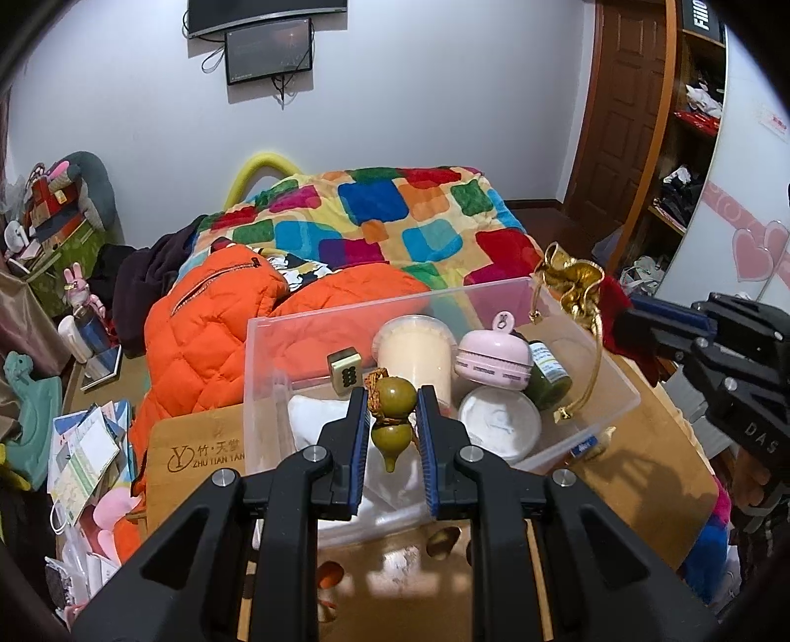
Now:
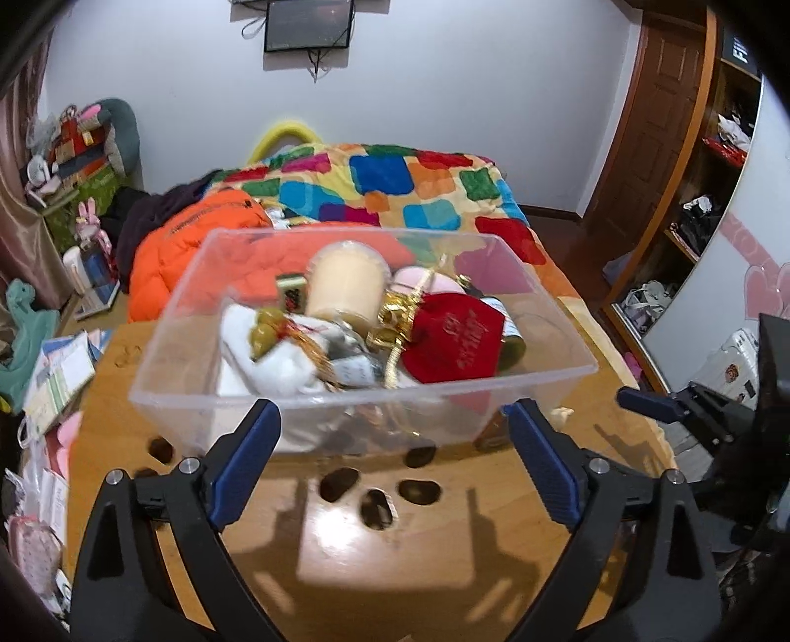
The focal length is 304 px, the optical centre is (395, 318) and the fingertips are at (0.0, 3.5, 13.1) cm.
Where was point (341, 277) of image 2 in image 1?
[412, 357]
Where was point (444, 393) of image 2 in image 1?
[541, 462]
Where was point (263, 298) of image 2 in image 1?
[310, 376]
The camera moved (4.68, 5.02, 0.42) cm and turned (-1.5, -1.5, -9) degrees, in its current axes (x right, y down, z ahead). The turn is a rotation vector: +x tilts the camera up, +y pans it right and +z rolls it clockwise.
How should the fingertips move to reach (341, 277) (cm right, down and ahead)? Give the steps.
Same point in image 1: (412, 357)
Lens distortion: small
Without the rotation = (412, 357) rotated by (1.5, 1.5, 9) degrees = (414, 352)
Parallax in y = 352 − 277 = 75 px
Pixels from centre = 352 − 318 = 34 px
Depth = (focal length × move down − pixels from centre × move ahead) ÷ parallax = (304 × 5.02 − 34 × 0.42) ÷ 75 = (1526.08 − 14.28) ÷ 75 = 1511.8 ÷ 75 = 20.2 cm
Right of the camera = (x − centre x) × depth ÷ focal length = (341 − 395) × 20.2 ÷ 304 = -3.6 cm
Down from the camera = (y − centre y) × depth ÷ focal length = (277 − 318) × 20.2 ÷ 304 = -2.7 cm
Offset = (right, down, depth) − fingertips = (-3.6, -2.7, 20.2) − (0.0, 3.5, 13.1) = (-3.6, -6.2, 7.1) cm
Between the fingers? no
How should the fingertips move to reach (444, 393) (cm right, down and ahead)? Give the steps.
Same point in image 1: (541, 462)
Lens distortion: too large to triangulate
Depth ≈ 12.9 cm
Right of the camera = (x − centre x) × depth ÷ focal length = (444 − 395) × 12.9 ÷ 304 = 2.1 cm
Down from the camera = (y − centre y) × depth ÷ focal length = (393 − 318) × 12.9 ÷ 304 = 3.2 cm
Offset = (right, down, depth) − fingertips = (2.1, 3.2, 12.9) − (0.0, 3.5, 13.1) = (2.1, -0.3, -0.2) cm
Between the fingers? maybe
